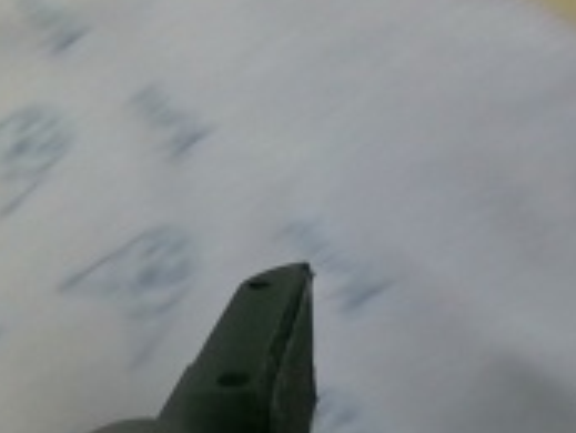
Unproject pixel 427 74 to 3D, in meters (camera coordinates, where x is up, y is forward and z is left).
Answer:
(0.034, 0.173, -0.034)

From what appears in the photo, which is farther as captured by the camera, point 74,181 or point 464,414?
point 74,181

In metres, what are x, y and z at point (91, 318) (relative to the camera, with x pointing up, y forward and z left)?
(-0.022, 0.158, 0.040)

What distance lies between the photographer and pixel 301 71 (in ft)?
0.596

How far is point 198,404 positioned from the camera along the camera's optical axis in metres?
0.069

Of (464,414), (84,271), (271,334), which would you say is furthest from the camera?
(84,271)

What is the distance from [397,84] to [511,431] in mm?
86

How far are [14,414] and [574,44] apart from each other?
0.483 feet

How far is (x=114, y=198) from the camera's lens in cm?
17.4

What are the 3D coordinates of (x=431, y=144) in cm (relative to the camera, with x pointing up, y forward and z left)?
(1.6, 16.1, -3.3)

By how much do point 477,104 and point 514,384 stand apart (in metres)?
0.068

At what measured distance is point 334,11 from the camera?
0.190 m

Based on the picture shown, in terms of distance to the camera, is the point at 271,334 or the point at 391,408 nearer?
the point at 271,334

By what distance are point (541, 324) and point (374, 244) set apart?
0.125 feet

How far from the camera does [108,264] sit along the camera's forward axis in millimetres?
164

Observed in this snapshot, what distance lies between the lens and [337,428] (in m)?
0.132

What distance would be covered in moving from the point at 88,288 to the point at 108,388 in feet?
0.090

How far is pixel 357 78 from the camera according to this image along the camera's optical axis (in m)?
0.176

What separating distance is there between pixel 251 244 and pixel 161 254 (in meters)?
0.020

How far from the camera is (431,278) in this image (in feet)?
0.472

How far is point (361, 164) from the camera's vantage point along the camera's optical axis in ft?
0.534

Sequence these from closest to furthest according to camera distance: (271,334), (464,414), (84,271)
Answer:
(271,334), (464,414), (84,271)

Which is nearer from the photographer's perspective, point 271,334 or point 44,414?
point 271,334
